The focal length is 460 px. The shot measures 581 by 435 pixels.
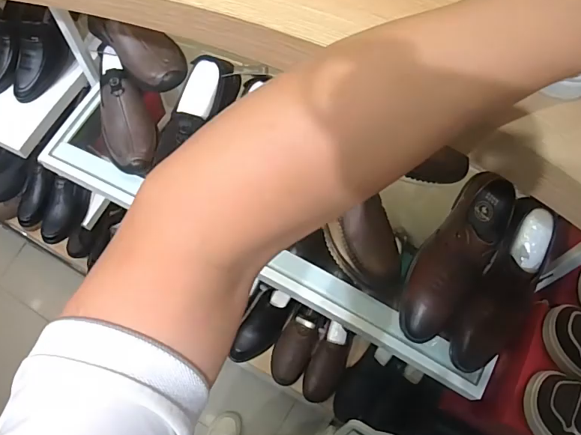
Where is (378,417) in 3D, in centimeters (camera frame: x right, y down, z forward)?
(24.0, 47.9, 106.5)

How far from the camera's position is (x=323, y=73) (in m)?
0.178

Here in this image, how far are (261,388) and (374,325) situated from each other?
33.33 inches

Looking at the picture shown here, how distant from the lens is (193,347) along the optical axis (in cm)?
17.9

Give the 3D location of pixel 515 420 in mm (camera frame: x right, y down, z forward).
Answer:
(355, 276, 585)

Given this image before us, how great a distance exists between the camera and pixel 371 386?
110.4 cm

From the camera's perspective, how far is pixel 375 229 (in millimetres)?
658

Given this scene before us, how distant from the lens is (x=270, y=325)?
115.4 cm

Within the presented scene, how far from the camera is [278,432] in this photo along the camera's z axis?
4.261 ft

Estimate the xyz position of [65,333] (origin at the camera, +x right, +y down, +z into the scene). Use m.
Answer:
(-0.091, 0.047, 0.169)

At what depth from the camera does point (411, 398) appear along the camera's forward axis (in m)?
1.066

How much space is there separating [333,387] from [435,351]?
1.691 ft

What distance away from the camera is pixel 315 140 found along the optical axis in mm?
174

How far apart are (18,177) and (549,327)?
1220 mm

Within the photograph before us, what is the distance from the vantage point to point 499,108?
192 mm
